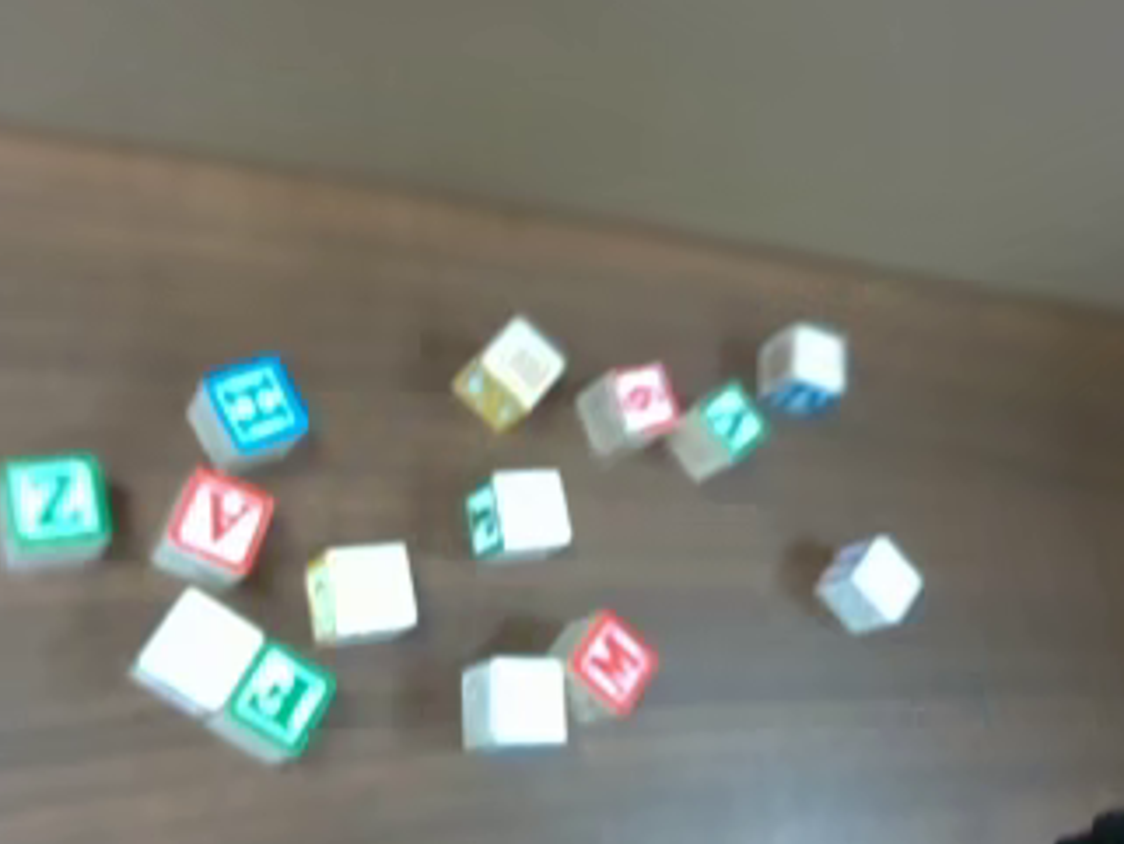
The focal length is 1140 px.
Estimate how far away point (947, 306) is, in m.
0.649
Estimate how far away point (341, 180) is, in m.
0.497
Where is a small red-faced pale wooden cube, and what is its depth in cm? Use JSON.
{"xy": [607, 653], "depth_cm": 44.7}
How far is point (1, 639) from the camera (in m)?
0.382
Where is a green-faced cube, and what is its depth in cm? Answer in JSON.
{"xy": [54, 509], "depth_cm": 37.5}
